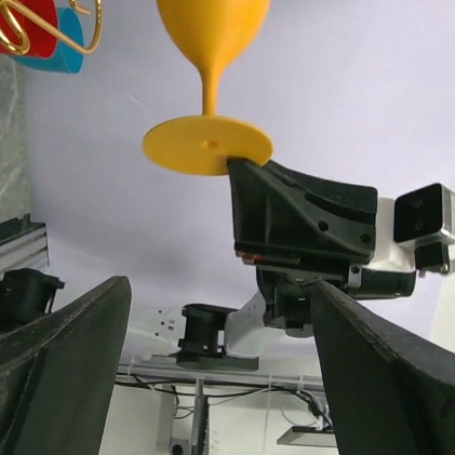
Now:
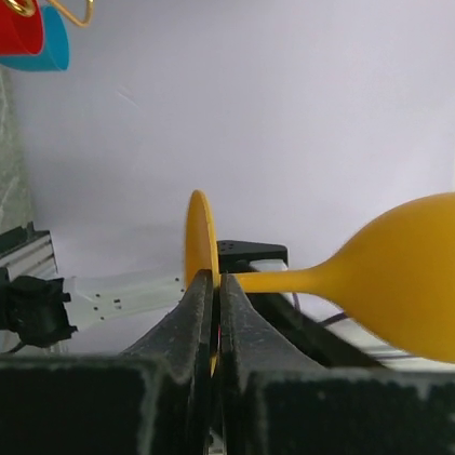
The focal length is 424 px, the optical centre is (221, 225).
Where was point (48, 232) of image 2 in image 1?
[43, 225]
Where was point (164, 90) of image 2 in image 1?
[177, 99]
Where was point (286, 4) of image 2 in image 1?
[310, 29]
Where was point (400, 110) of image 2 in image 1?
[411, 149]
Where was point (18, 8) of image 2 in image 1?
[13, 47]
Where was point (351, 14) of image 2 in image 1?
[374, 47]
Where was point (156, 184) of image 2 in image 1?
[157, 191]
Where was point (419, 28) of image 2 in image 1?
[441, 69]
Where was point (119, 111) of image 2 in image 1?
[129, 114]
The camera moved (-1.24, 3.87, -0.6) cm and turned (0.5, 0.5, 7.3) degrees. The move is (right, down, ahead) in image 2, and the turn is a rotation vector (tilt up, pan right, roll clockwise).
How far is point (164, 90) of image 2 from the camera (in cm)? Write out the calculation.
Match in image 1: (177, 99)
Lens distortion: small
With the camera's turn undone = (177, 99) rotated by (-0.5, -0.5, -7.3) degrees = (158, 110)
Disparity in y = 110 - 90 = 20 px
Pixels from centre = 110 - 225 = -115 px
Depth = (focal length * move down - pixels from centre * move ahead) / disparity = (424 * 3.87 - (-115) * (-0.6)) / 20 = (1640.88 - 69) / 20 = 1571.88 / 20 = 78.6 cm
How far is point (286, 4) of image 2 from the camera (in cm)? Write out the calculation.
Match in image 1: (310, 29)
Lens distortion: small
With the camera's turn undone = (310, 29) rotated by (-0.5, -0.5, -7.3) degrees = (281, 24)
Disparity in y = 24 - 4 = 20 px
Pixels from centre = 24 - 225 = -201 px
Depth = (focal length * move down - pixels from centre * move ahead) / disparity = (424 * 3.87 - (-201) * (-0.6)) / 20 = (1640.88 - 120.6) / 20 = 1520.28 / 20 = 76.0 cm
